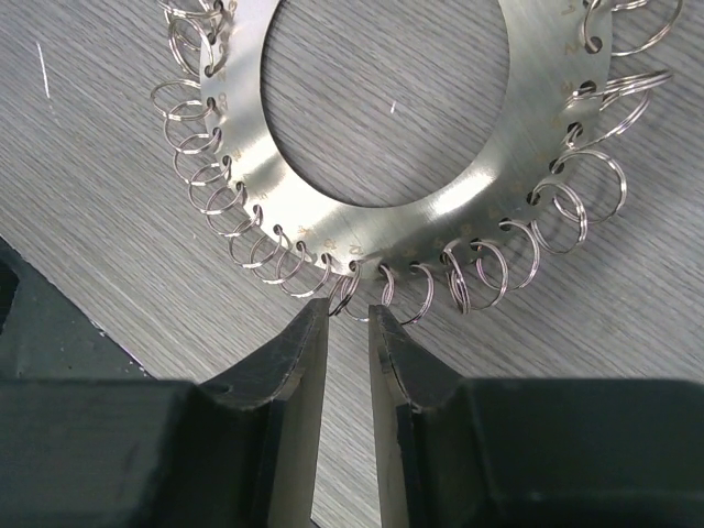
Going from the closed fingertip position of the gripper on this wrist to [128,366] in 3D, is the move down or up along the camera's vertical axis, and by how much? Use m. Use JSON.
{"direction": "down", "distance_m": 0.036}

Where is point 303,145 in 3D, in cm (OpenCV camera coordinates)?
(-1.9, -4.4, 16.0)

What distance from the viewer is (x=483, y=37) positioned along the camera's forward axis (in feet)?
0.429

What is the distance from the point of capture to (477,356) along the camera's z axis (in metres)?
0.156

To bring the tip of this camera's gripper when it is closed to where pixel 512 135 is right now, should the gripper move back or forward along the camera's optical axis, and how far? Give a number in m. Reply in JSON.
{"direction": "back", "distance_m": 0.020}

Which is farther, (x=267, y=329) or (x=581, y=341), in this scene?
(x=267, y=329)

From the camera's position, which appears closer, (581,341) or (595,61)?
(595,61)

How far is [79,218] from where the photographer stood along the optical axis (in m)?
0.211

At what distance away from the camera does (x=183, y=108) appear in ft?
0.573

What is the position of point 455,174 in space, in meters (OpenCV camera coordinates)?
(0.034, -0.030, 0.143)

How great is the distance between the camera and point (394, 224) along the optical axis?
152mm

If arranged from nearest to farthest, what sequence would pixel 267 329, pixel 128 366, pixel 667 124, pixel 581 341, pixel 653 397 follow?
1. pixel 653 397
2. pixel 667 124
3. pixel 581 341
4. pixel 267 329
5. pixel 128 366

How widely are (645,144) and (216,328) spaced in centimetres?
17.6

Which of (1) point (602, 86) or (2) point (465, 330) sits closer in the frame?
(1) point (602, 86)

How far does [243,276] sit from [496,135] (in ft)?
0.374

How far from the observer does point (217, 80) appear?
6.43 inches

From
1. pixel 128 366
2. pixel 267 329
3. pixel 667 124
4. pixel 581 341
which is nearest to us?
pixel 667 124

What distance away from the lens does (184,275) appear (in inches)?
7.70

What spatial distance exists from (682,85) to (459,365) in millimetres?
109

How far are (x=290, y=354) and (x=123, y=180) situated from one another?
0.145 meters

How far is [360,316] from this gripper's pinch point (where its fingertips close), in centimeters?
2.0

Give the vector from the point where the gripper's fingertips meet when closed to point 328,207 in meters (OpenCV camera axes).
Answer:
(-0.007, -0.039, 0.011)

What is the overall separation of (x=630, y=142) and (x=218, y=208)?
14.9 cm

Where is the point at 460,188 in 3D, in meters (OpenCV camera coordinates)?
(0.035, -0.024, 0.140)

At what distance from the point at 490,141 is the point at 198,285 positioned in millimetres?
136

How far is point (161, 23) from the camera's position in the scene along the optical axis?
0.169 m

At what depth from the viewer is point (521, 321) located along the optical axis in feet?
0.482
